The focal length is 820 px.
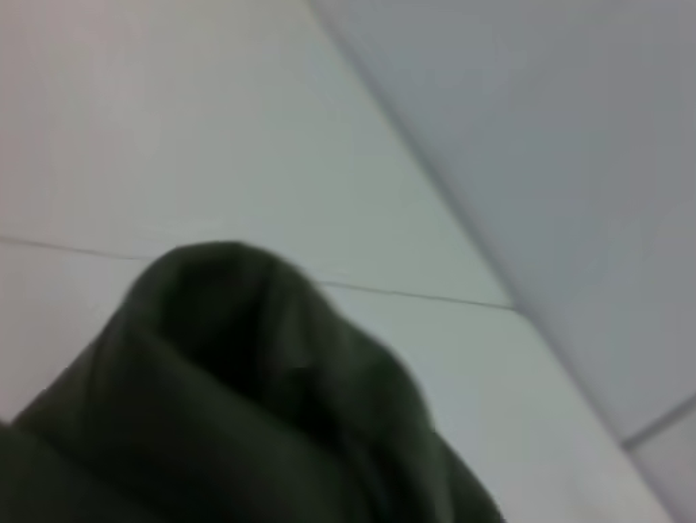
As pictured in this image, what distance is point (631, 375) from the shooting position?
821mm

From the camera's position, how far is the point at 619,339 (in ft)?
2.729

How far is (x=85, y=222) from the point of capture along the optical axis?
1.515ft

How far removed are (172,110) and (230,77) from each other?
0.139 meters

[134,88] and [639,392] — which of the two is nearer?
[134,88]

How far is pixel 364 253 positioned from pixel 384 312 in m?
0.071

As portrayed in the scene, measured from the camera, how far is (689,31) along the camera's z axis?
0.820m

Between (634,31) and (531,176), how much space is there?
6.85 inches

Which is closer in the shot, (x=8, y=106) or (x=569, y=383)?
(x=8, y=106)

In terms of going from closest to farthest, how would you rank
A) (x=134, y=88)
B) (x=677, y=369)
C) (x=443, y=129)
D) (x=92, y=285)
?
(x=92, y=285)
(x=134, y=88)
(x=677, y=369)
(x=443, y=129)

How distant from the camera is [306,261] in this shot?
2.015 ft

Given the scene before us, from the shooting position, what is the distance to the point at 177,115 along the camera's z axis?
63.3 cm

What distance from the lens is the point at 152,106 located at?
2.018 ft

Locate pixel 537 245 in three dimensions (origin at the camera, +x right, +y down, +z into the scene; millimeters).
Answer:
(204, -17, 892)

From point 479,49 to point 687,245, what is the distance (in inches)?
12.84

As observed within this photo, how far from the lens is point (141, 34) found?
68.7 centimetres

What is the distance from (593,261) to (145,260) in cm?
52.9

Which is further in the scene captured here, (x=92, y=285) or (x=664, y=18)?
(x=664, y=18)

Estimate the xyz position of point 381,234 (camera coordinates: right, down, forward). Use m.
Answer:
(0.031, -0.025, 0.757)

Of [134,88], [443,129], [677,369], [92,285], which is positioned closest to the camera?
[92,285]

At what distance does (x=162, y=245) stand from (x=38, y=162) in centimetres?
8.3

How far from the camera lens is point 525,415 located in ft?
2.301

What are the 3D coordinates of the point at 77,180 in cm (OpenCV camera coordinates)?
(-15.8, -4.7, 48.4)
